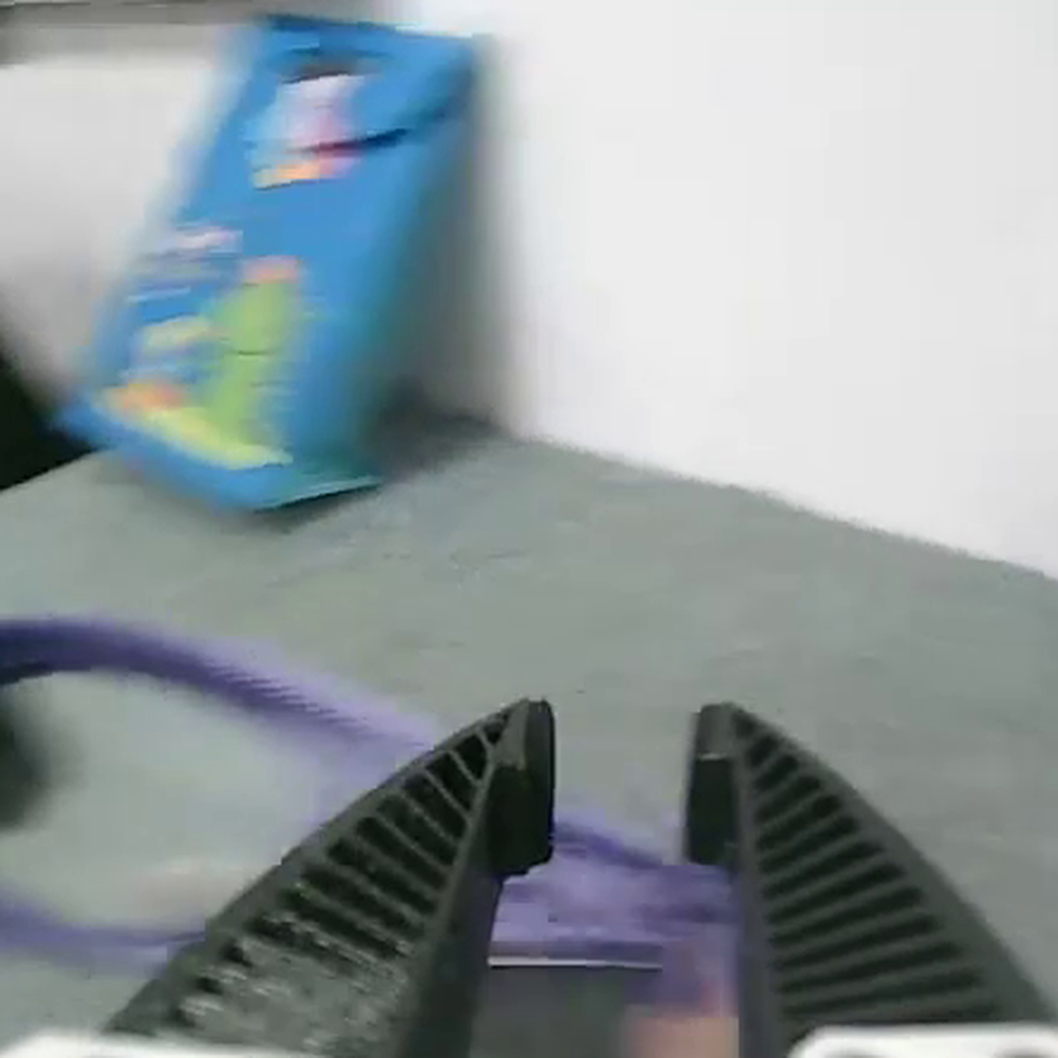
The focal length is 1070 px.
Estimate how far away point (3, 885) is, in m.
0.349
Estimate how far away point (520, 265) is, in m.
0.610
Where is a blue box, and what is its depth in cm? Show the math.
Pixel: (291, 260)
Edge pixels: (205, 494), (348, 22)
Size in pixels = √((348 − 205)² + (494 − 22)²) = 493 px
Actual size ≈ 27.5 cm
Distance from the camera = focal length × actual size / size in pixels = 1070 × 27.5 / 493 = 59.7 cm
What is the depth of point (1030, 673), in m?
0.416
